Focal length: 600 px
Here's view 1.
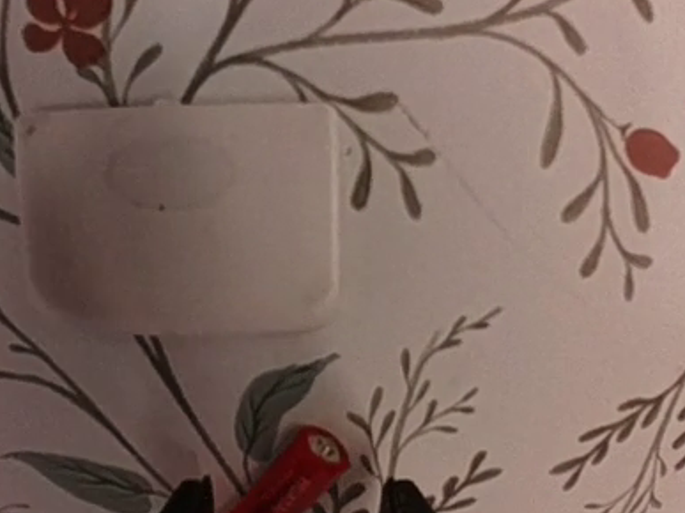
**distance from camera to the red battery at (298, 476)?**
Around 9.9 cm

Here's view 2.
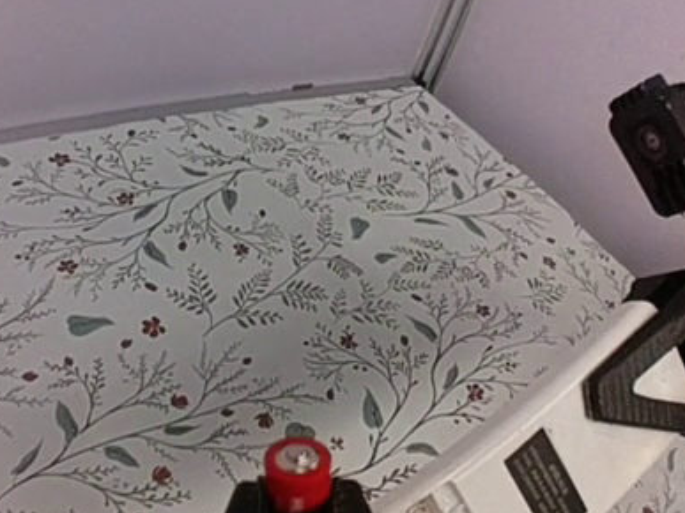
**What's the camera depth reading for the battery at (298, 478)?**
Around 8.5 cm

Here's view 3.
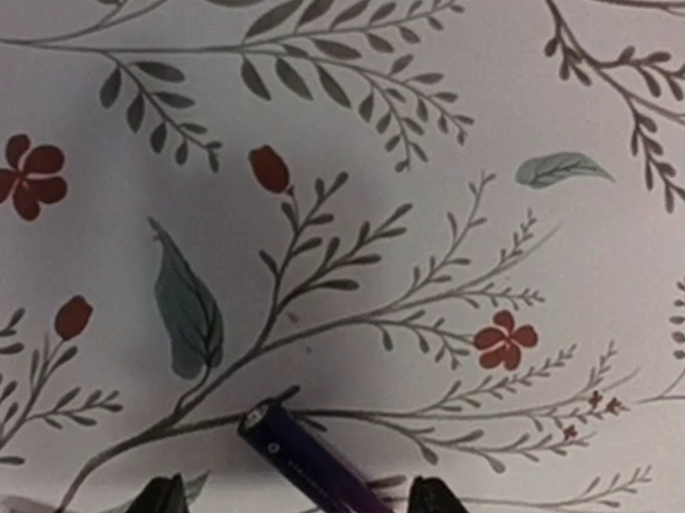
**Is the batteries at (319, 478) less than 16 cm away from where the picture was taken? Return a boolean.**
True

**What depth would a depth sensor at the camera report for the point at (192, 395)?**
Around 11.8 cm

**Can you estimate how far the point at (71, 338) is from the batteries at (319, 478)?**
Around 5.8 cm

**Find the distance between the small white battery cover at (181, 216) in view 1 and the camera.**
Around 8.5 cm

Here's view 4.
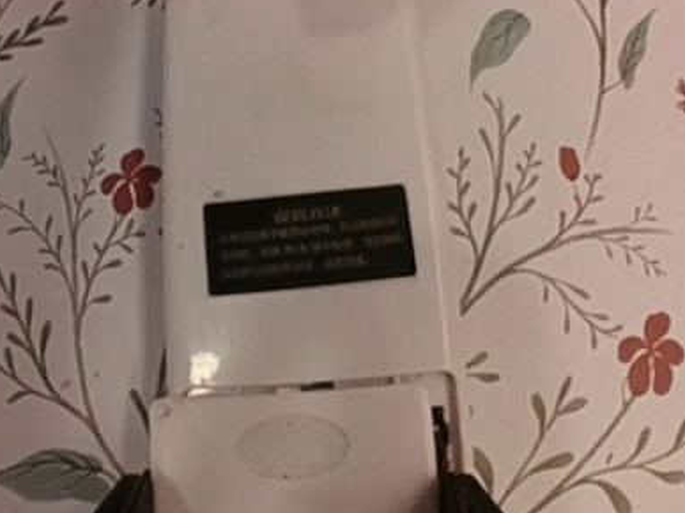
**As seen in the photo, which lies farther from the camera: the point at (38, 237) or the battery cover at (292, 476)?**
The point at (38, 237)

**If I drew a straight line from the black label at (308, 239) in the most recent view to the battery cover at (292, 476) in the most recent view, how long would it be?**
Around 4.1 cm

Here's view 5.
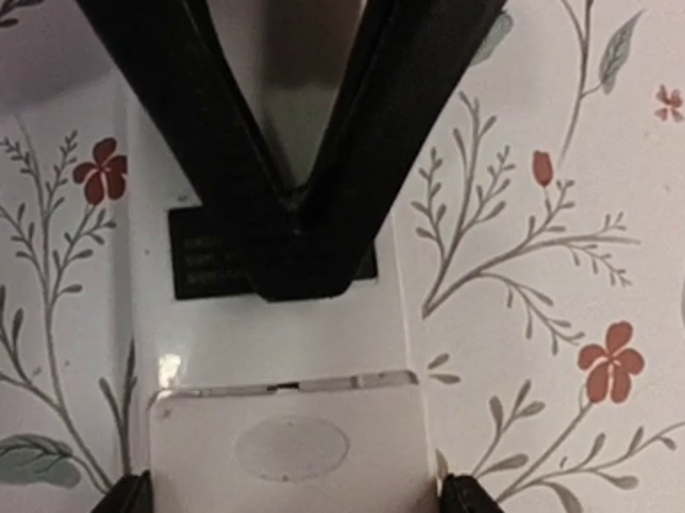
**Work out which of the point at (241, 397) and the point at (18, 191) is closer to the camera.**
The point at (241, 397)

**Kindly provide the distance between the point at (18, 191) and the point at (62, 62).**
Around 3.3 cm

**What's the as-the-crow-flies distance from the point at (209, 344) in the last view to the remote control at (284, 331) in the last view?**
Around 1.3 cm

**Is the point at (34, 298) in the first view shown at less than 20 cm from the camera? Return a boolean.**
True

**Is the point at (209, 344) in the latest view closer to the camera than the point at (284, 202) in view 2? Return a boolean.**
True

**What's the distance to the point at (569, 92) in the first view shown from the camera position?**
Around 8.2 cm

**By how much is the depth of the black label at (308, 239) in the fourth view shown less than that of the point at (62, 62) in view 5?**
2.1 cm

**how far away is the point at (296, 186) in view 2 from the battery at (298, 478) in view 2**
Around 48.4 cm

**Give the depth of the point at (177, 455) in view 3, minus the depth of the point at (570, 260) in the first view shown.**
2.7 cm

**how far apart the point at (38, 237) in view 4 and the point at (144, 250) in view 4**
Around 2.6 cm

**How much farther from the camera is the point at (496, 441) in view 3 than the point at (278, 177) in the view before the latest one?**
2.3 cm

